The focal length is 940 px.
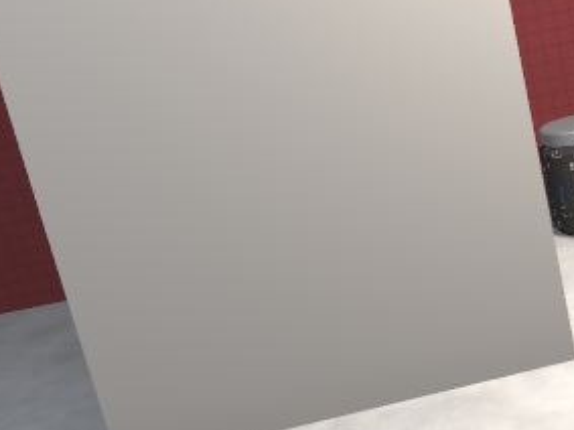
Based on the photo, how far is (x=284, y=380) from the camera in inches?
25.27

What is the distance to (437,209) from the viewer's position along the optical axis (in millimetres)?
609

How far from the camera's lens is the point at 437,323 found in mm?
628

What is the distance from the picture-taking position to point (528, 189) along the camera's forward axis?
603 millimetres

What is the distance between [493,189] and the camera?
60.4 centimetres

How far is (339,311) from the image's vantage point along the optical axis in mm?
628

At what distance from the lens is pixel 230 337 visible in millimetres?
636

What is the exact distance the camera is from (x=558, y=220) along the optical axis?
87.8 cm
